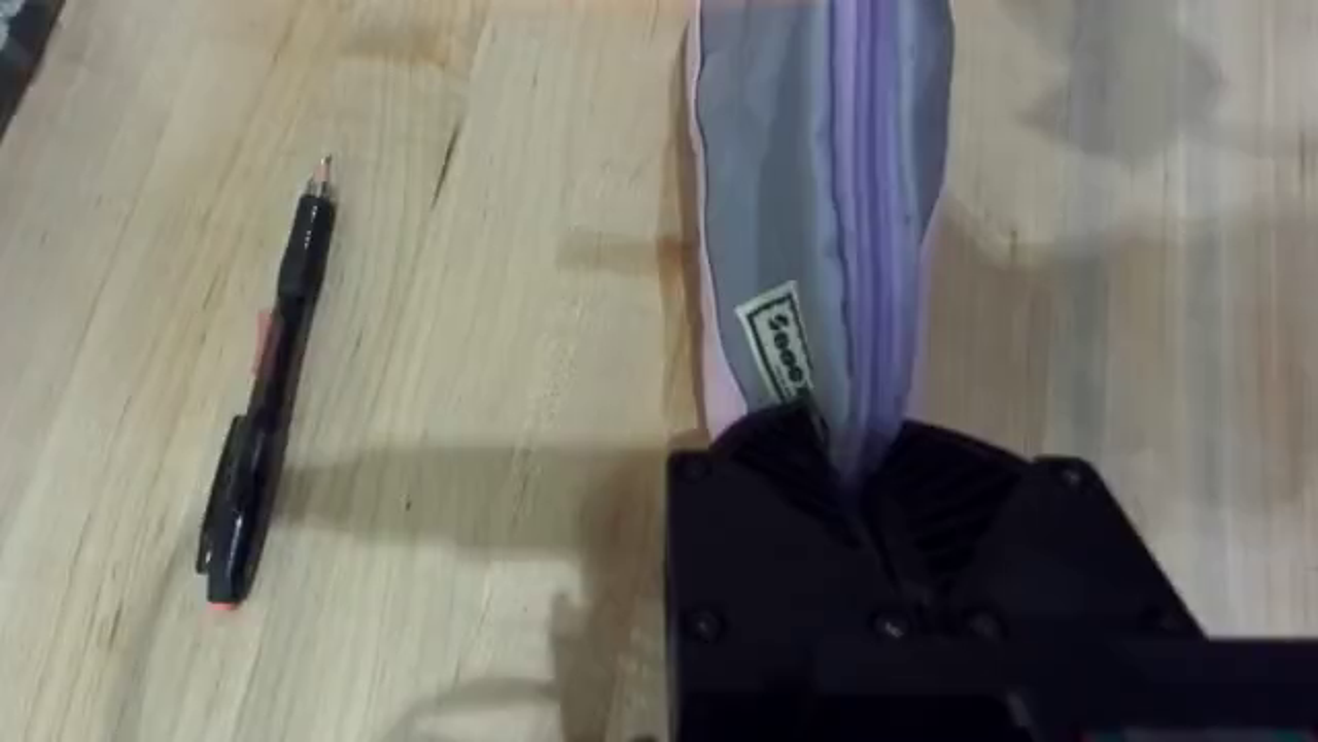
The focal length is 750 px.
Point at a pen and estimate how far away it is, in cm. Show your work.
Position in the image: (244, 483)
Edge pixels: (214, 605), (326, 157)
Apparent span = √((326 − 214)² + (605 − 157)²) = 462 px
Actual span ≈ 14.6 cm
Distance from the camera = focal length × actual span / apparent span = 750 × 14.6 / 462 = 23.7 cm
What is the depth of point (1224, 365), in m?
0.285
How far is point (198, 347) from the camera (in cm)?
23.7
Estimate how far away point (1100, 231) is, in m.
0.291
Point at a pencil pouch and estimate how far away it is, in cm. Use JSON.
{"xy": [816, 73], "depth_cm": 17.9}
